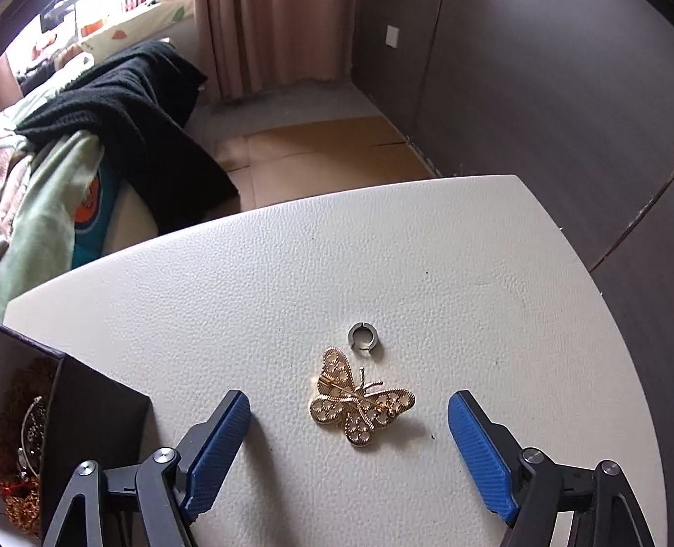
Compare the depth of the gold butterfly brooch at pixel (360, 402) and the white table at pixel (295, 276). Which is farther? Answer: the white table
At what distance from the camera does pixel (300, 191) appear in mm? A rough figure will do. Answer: 834 mm
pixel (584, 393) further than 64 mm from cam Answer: yes
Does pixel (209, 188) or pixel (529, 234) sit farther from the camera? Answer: pixel (209, 188)
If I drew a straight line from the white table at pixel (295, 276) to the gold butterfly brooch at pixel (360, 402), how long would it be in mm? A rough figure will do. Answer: 68 mm
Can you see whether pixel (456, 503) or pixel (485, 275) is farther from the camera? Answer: pixel (485, 275)
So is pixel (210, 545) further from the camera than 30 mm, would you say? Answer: yes
